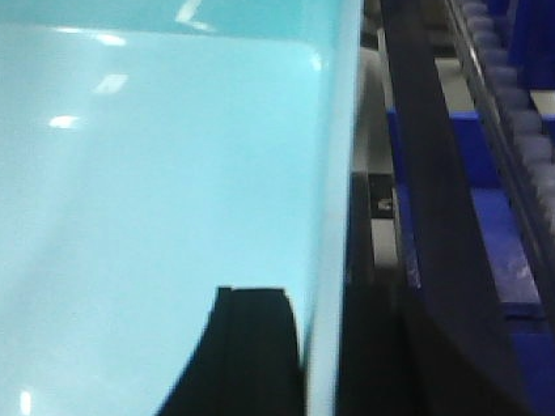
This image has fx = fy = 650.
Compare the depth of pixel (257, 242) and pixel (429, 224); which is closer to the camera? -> pixel (257, 242)
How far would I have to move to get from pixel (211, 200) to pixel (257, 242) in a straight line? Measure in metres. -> 0.021 metres
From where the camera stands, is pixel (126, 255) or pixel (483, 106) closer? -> pixel (126, 255)
